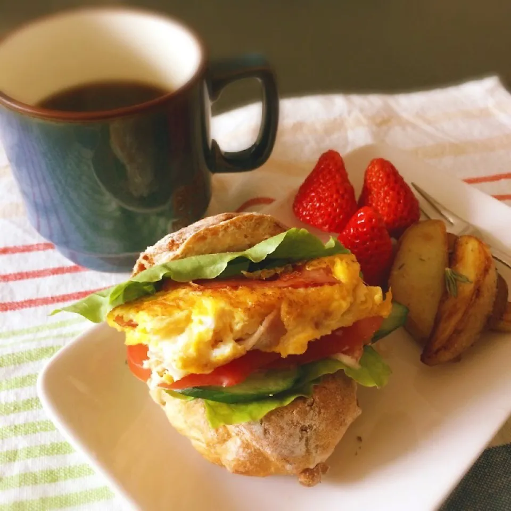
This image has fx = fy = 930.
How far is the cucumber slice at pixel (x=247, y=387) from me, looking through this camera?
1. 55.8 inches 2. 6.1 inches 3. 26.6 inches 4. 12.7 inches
4
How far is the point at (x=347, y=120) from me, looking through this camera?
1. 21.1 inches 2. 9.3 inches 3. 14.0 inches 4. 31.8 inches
1
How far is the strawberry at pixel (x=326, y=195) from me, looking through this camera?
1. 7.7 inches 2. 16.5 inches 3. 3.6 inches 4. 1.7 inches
2
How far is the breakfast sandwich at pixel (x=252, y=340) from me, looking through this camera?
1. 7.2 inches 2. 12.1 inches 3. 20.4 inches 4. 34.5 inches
2
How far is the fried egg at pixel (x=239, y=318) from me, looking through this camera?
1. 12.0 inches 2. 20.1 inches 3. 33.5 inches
1
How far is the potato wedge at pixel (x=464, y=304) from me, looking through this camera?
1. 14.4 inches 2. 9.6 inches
1
